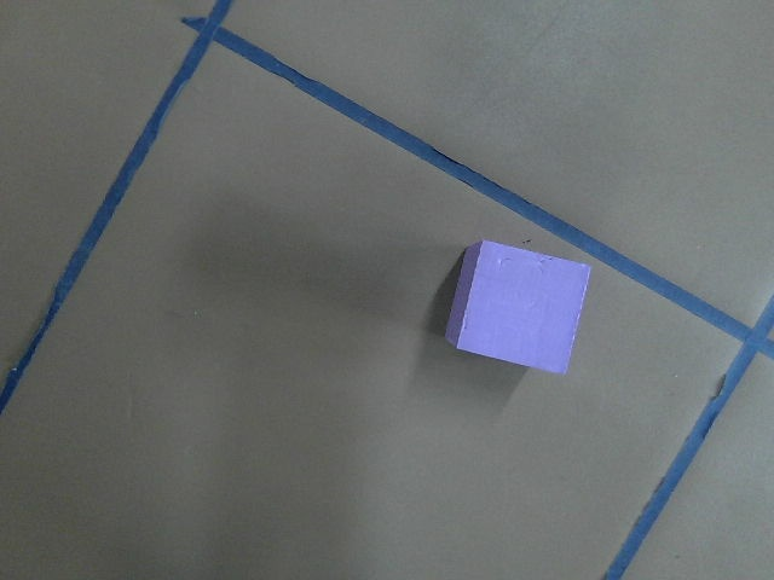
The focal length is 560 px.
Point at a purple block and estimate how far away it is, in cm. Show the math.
Position in the image: (517, 305)
Edges: (504, 359), (530, 252)
Span in pixels = sqrt((530 - 504)**2 + (359 - 252)**2) = 110 px
Actual span ~ 5.8 cm
Distance = focal length * actual span / span in pixels = 560 * 5.8 / 110 = 29.5 cm
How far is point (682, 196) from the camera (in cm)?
35.1
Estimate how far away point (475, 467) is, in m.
0.357
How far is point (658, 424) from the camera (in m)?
0.355
